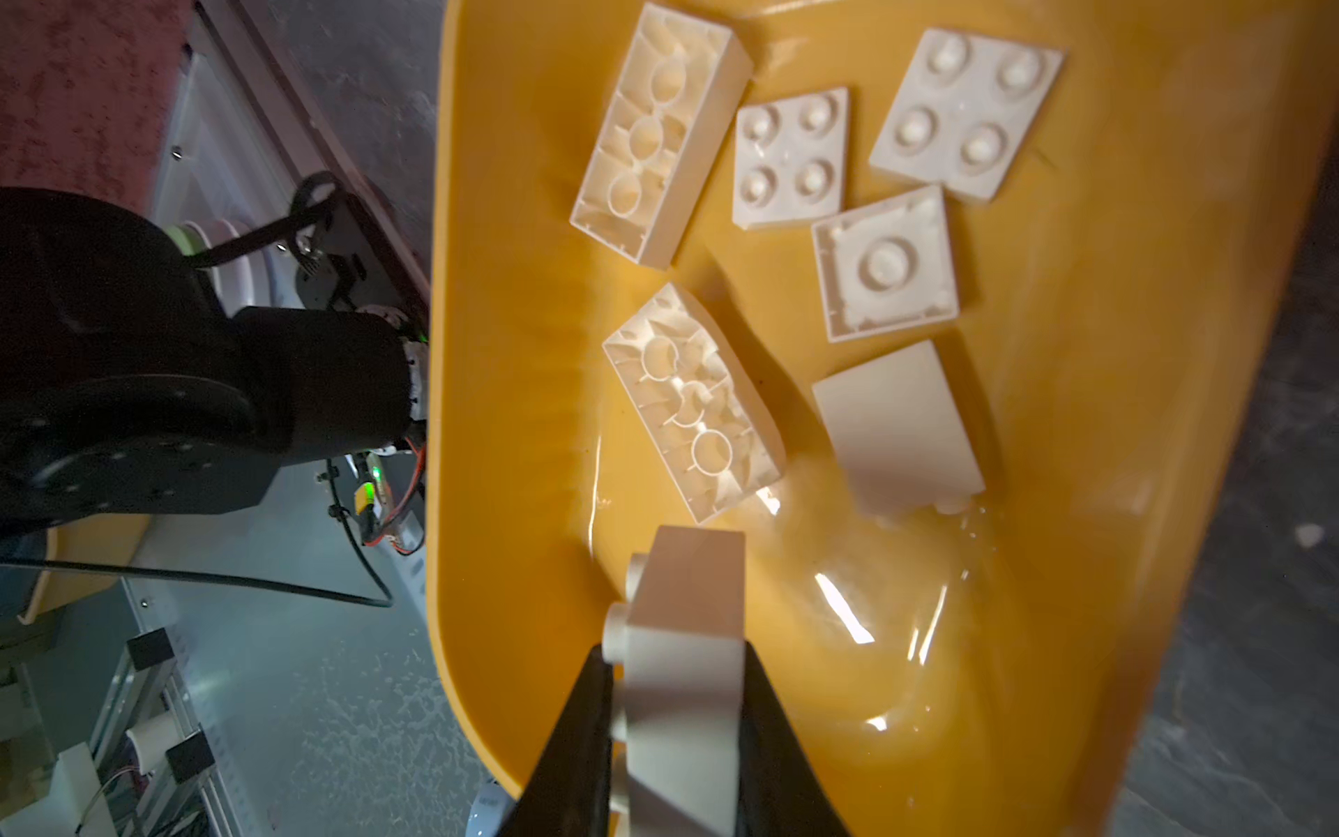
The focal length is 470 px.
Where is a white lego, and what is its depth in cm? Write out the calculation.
Location: (685, 74)
Edge pixels: (605, 118), (715, 157)
Size in the image = √((715 - 605)² + (157 - 118)²) = 117 px
Physical size ≈ 3.6 cm
Depth = focal length · physical size / size in the image = 470 · 3.6 / 117 = 14.5 cm
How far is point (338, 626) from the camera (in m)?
0.308
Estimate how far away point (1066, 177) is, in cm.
11.4
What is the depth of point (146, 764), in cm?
47.7
